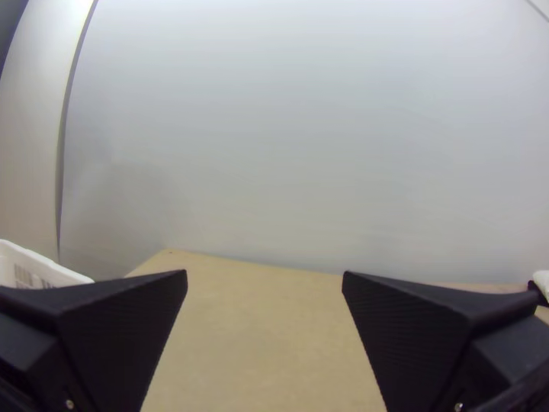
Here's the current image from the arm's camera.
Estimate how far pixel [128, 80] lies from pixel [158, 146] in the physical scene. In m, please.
0.191 metres.
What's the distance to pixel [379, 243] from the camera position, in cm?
58.5 centimetres.
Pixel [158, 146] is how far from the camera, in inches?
21.3 inches.
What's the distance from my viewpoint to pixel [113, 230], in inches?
22.7 inches.
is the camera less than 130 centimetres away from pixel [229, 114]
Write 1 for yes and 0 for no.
1
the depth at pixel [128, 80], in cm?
50.4 centimetres.
